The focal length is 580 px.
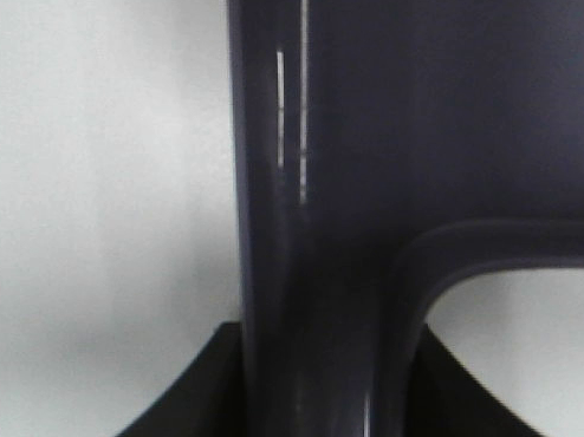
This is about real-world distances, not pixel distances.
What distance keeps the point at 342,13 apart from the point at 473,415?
75mm

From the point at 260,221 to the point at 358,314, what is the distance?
0.096ft

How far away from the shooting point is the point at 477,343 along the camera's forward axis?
0.12m

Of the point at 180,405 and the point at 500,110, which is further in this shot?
the point at 500,110

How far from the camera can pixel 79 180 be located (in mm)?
115

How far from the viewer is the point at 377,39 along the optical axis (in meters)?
0.11

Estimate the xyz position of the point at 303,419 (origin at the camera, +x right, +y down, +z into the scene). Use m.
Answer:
(0.003, 0.044, 0.128)

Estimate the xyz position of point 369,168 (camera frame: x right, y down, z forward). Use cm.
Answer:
(1.6, -1.0, 11.9)

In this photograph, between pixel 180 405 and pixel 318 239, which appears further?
pixel 318 239

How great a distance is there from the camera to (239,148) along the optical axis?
11.7 cm

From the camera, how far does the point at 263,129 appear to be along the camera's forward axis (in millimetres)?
116

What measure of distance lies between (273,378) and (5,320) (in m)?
0.06

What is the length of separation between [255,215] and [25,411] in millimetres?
64

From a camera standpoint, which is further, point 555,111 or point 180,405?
point 555,111

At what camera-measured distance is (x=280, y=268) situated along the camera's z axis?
0.12 m

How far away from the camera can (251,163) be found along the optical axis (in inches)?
4.64

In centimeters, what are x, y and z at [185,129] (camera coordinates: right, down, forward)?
(-2.0, -1.7, 11.2)

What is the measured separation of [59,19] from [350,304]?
0.258 ft

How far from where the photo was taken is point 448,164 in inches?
4.77

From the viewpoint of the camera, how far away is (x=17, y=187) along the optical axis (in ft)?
0.38
